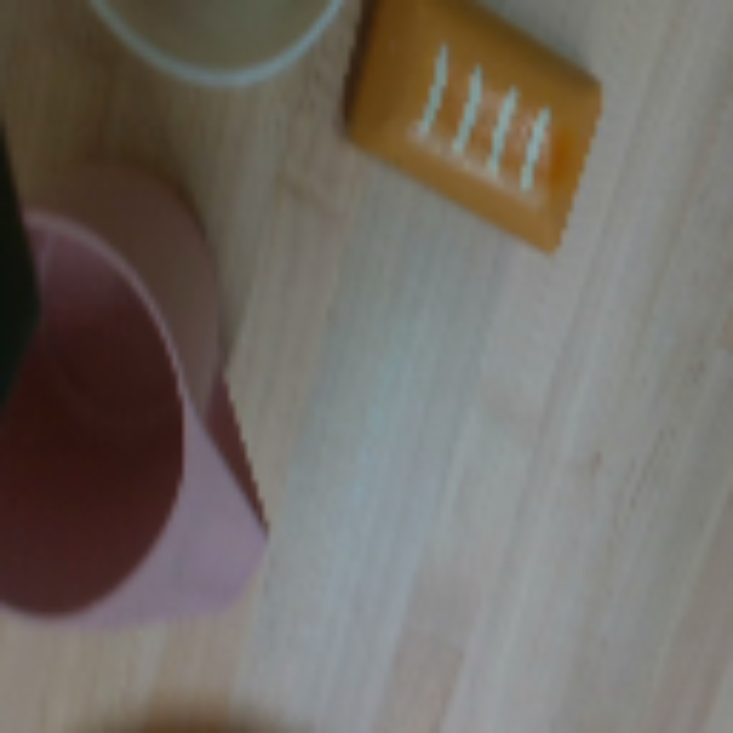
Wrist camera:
Comparing how far the point at 621,174 and the point at 632,707 are from the camera, the nearer is the point at 621,174.
Checking the point at 649,541 against the point at 460,42, the one with less depth is the point at 460,42.
The vector from the orange block at 478,117 to the point at 598,375 has a length of 90 mm.
Looking through the camera, the orange block at 478,117 is about 235 mm away.
A string stretched from the point at 621,174 to the point at 460,42 would measure 72 mm.
Measured from the camera, the point at 604,128 is 255 mm away.
Along the camera's viewing axis, the point at 678,60 is 252 mm out.
